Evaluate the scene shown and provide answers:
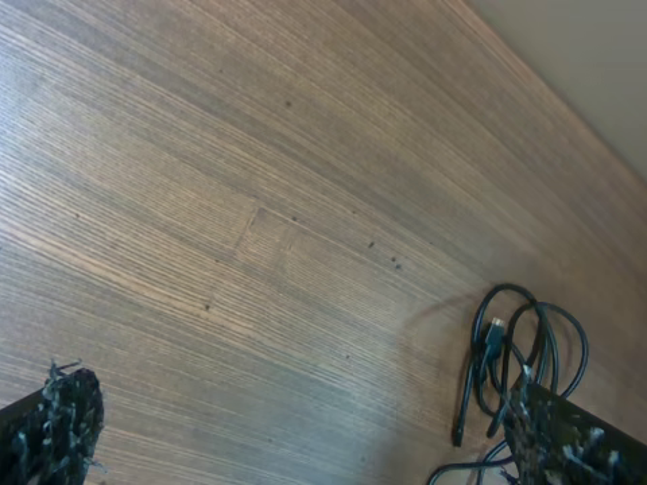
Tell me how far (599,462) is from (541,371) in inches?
18.32

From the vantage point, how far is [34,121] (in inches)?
10.54

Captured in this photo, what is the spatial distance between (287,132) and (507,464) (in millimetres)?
403

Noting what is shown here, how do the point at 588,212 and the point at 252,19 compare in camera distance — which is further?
the point at 588,212

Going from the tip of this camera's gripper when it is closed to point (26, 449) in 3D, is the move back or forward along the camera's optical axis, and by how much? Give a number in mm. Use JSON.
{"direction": "back", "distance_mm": 26}

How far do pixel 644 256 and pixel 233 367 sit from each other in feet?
1.775

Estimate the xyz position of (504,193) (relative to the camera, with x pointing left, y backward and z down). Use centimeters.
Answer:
(-18.5, -45.3, -5.0)

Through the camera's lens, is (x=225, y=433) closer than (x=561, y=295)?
Yes

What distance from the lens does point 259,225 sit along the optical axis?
335 millimetres

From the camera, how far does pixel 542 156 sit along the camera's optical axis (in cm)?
47.9

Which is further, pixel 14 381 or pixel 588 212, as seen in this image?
pixel 588 212

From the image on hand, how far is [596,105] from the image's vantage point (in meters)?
0.490

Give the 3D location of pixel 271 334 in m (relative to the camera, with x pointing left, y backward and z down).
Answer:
(0.041, -0.339, 0.072)

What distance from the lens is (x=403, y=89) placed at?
396mm

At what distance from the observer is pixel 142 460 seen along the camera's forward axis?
0.297m

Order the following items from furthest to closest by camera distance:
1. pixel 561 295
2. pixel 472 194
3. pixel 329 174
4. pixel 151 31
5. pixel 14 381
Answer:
pixel 561 295 → pixel 472 194 → pixel 329 174 → pixel 151 31 → pixel 14 381

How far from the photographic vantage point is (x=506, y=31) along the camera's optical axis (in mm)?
446

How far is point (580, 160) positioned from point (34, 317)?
55.2cm

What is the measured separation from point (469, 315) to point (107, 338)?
1.059 ft

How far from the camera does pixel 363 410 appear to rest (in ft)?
1.237

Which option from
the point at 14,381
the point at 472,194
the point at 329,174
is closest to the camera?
the point at 14,381

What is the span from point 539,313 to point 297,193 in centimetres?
30.7

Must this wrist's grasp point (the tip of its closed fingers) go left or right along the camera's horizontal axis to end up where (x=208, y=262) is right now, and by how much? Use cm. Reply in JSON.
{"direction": "left", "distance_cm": 8.1}

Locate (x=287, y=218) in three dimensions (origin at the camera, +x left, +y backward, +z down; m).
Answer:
(0.029, -0.345, -0.019)

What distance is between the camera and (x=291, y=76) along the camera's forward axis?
13.64 inches

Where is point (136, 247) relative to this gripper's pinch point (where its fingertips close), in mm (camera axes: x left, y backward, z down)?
(124, -200, -31)

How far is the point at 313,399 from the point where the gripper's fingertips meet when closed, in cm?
27.7
